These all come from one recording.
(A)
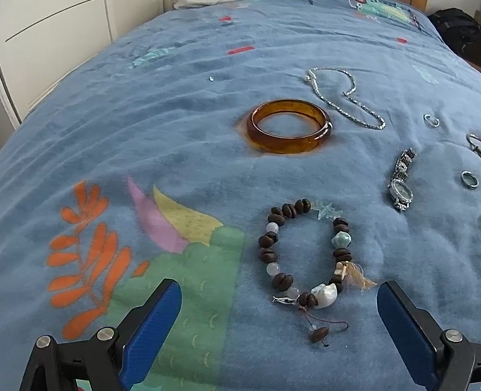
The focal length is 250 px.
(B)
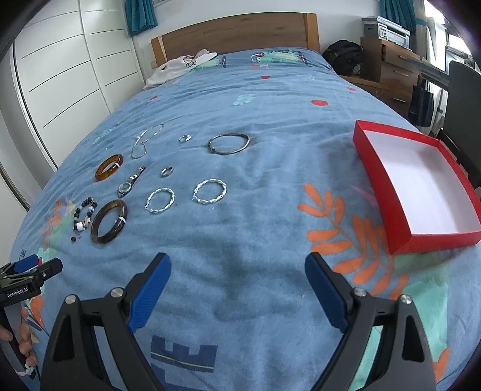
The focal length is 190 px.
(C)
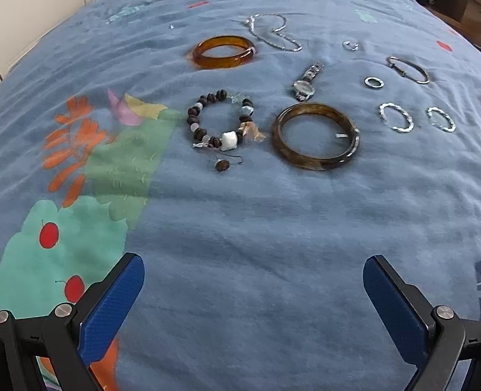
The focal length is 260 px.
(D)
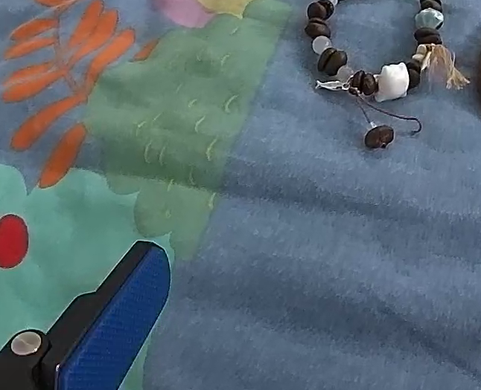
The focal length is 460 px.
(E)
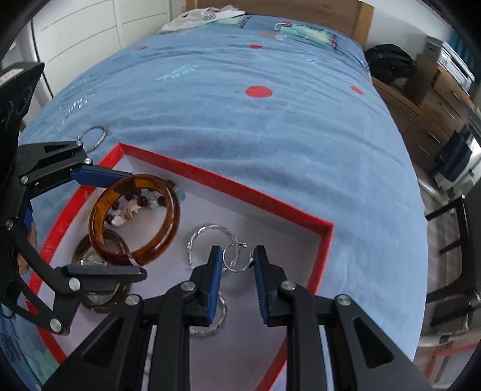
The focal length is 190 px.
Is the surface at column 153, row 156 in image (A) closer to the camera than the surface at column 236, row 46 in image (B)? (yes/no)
yes

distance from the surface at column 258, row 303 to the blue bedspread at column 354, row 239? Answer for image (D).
3.8 cm

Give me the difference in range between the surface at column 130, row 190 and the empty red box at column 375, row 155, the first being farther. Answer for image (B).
9.1 cm

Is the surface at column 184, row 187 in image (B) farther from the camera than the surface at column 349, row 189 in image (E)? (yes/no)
yes

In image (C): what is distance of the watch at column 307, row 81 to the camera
25.6 cm

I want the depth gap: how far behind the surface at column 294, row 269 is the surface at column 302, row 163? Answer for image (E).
5.3 cm

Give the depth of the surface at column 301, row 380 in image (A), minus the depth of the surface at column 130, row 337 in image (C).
-3.7 cm

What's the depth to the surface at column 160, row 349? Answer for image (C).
13.3 cm

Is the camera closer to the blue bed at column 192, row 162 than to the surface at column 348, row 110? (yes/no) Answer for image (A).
yes

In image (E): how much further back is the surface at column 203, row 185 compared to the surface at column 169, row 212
2.8 cm

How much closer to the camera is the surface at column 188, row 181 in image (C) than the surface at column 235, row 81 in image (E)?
9.4 cm

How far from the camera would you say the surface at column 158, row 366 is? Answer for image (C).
12.8 cm

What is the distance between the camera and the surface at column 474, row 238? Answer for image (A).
13.1 cm

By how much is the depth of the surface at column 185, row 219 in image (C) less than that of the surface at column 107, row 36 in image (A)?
81.7 cm

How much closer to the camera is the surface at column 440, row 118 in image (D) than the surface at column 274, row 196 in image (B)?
3.6 cm

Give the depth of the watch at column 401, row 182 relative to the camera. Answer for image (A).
17.3 cm

